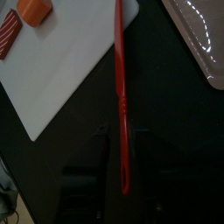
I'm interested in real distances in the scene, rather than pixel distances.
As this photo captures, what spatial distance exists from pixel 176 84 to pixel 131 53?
67 mm

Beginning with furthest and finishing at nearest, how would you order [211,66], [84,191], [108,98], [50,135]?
[50,135] → [108,98] → [211,66] → [84,191]

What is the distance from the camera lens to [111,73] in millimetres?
204

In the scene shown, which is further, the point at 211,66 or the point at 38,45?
the point at 38,45

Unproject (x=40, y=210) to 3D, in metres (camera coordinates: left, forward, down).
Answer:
(0.147, 0.277, 0.152)

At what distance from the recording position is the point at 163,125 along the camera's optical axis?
188 mm

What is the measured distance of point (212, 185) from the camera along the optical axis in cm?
18.8

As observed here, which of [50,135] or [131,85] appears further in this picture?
[50,135]

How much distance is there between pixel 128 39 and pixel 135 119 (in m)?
0.085

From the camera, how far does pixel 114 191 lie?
22.2 cm

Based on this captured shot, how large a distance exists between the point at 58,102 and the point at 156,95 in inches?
6.36

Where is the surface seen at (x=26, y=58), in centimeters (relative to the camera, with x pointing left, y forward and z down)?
(15.8, 25.0, -7.3)

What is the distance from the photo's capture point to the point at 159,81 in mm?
185

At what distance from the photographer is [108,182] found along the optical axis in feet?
0.731

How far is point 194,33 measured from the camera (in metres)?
0.164

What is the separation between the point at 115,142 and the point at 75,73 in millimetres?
104

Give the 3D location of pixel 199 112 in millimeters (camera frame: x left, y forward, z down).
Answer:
(-110, 173, 1)

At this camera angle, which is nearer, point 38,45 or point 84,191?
point 84,191

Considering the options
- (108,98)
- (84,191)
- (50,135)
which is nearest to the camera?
(84,191)

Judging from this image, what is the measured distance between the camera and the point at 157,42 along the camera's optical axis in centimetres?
18.1

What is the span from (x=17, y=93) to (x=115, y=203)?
240mm

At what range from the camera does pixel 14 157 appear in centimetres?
28.8

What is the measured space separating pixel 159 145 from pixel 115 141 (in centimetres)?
12.7
